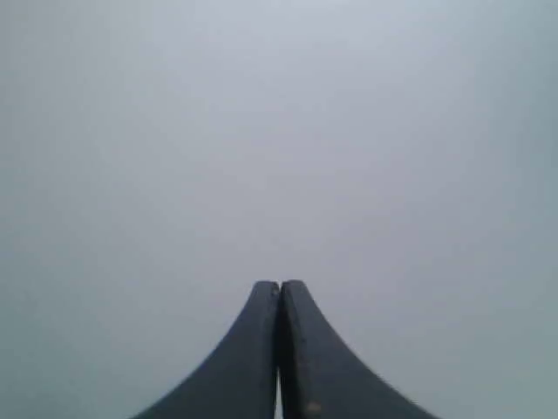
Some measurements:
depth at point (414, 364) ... 617 mm
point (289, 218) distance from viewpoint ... 636 mm
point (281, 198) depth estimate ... 638 mm
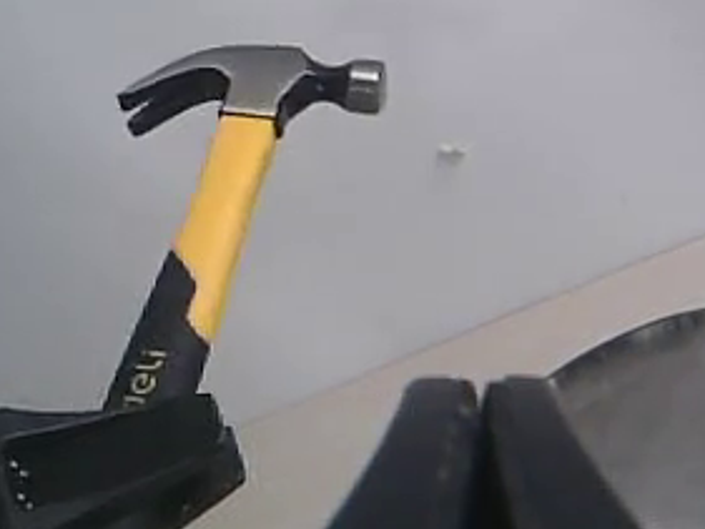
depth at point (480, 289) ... 817 mm
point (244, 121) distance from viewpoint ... 508 mm
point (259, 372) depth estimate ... 929 mm
